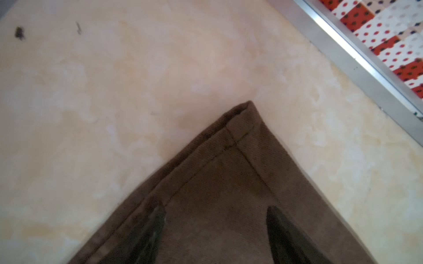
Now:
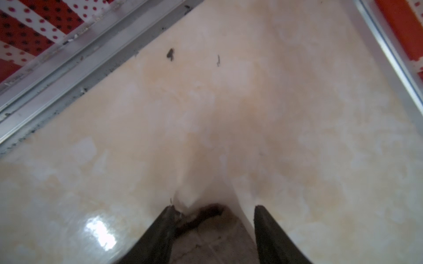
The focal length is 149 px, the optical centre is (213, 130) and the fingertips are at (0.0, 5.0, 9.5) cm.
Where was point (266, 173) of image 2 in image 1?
[164, 131]
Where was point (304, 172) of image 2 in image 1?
[205, 120]
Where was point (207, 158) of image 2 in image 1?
[93, 132]
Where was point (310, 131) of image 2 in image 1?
[202, 78]
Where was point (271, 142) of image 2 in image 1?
[162, 99]
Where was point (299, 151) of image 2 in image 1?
[196, 100]
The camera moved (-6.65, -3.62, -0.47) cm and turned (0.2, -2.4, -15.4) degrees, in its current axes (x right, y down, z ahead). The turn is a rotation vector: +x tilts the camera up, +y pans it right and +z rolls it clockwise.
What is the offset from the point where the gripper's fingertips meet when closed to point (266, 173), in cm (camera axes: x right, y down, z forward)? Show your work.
Same point in image 1: (164, 131)
Lens distortion: small
Corrected for the turn = (164, 131) rotated by (-0.2, 2.4, 15.4) degrees = (172, 119)
Disparity in x = 172 - 266 = -94 px
Pixels from centre = 172 - 213 = -41 px
Depth = (focal length × move right - pixels from centre × move ahead) / disparity = (149 × (-6.65) - (-41) × (-0.47)) / (-94) = (-990.85 - 19.27) / (-94) = -1010.12 / (-94) = 10.7 cm
Right of the camera ≈ 3.8 cm
Down from the camera ≈ 2.9 cm
Offset = (right, down, depth) - fingertips = (3.8, 2.9, 10.7) - (0.0, 5.0, 9.5) = (3.8, -2.1, 1.2) cm
Between the fingers? no
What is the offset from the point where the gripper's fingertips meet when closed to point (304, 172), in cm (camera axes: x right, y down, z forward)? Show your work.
Same point in image 1: (205, 120)
Lens distortion: small
Corrected for the turn = (205, 120) rotated by (-0.2, 2.4, 15.4) degrees = (214, 120)
Disparity in x = 214 - 304 = -90 px
Pixels from centre = 214 - 213 = 1 px
Depth = (focal length × move right - pixels from centre × move ahead) / disparity = (149 × (-6.65) - 1 × (-0.47)) / (-90) = (-990.85 - (-0.47)) / (-90) = -990.38 / (-90) = 11.0 cm
Right of the camera ≈ 6.7 cm
Down from the camera ≈ 2.9 cm
Offset = (right, down, depth) - fingertips = (6.7, 2.9, 11.0) - (0.0, 5.0, 9.5) = (6.7, -2.1, 1.5) cm
Between the fingers? no
